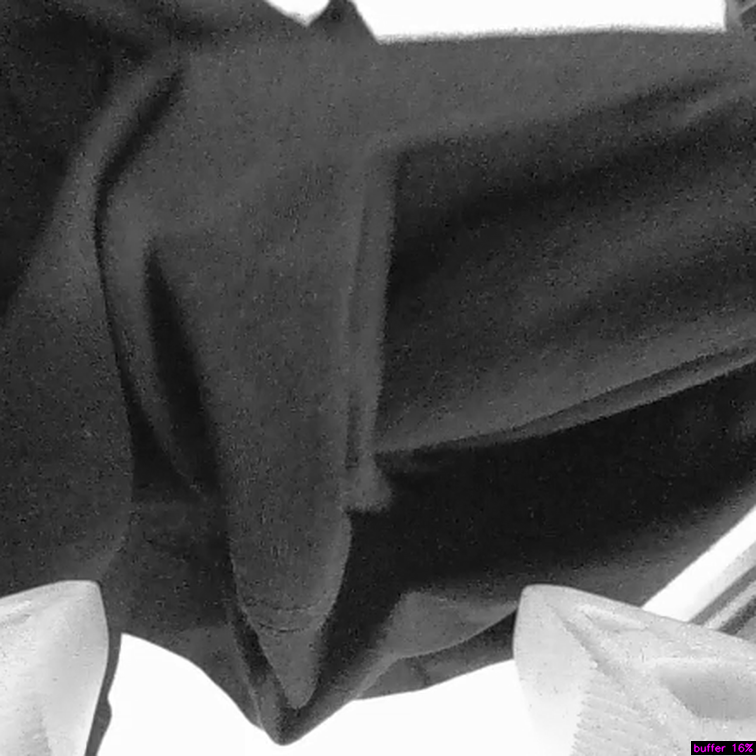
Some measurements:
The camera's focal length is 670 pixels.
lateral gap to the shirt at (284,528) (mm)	6 to the left
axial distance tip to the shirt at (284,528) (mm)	47
